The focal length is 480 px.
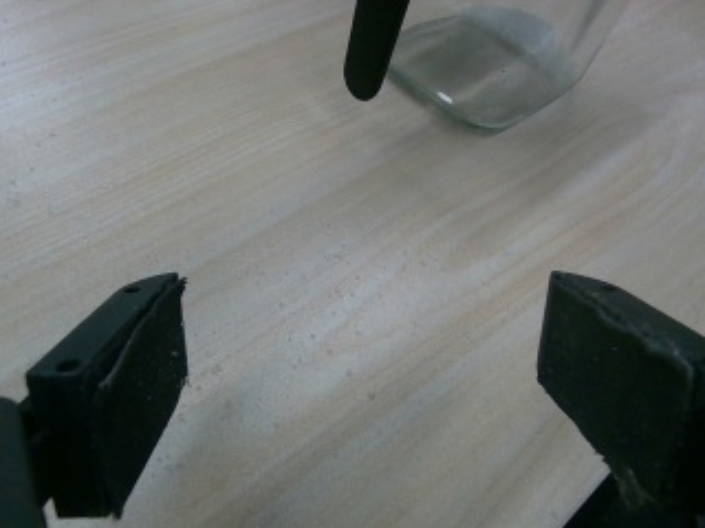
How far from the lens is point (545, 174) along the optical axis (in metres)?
0.175

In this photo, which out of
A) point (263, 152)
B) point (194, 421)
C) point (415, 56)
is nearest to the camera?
point (194, 421)

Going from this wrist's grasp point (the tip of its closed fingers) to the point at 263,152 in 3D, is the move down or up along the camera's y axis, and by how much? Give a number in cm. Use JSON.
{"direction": "up", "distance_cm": 4.5}

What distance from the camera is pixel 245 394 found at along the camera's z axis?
11.8 cm

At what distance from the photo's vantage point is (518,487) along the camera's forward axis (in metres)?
0.116

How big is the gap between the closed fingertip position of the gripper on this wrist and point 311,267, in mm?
31

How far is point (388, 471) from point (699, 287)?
11.8 centimetres

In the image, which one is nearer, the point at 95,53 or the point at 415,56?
the point at 95,53

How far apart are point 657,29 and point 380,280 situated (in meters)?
0.213

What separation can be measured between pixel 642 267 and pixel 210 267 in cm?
13.5

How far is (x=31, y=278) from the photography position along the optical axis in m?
0.126

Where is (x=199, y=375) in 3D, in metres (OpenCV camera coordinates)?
(-0.039, 0.028, 0.119)

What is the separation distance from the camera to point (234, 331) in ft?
0.414

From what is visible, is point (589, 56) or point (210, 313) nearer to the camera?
point (210, 313)

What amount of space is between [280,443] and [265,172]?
0.282 feet

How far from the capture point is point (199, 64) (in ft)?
0.596

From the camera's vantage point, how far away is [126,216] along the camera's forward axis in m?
0.141

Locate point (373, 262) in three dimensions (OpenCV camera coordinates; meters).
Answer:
(0.006, 0.000, 0.144)

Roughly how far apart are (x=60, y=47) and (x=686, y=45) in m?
0.281

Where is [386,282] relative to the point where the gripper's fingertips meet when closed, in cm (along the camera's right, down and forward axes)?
(0.7, -0.2, 2.7)

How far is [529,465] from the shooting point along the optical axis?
4.68 inches

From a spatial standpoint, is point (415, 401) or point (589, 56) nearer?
point (415, 401)

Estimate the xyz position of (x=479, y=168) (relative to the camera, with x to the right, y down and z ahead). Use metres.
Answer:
(0.045, -0.034, 0.172)

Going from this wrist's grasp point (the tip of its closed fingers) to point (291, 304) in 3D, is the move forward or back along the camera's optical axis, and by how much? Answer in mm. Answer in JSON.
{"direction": "forward", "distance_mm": 19}

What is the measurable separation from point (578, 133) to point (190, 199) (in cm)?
14.8

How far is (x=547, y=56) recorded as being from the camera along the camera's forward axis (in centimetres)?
21.5

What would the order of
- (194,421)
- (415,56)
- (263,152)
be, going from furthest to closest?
(415,56) > (263,152) > (194,421)
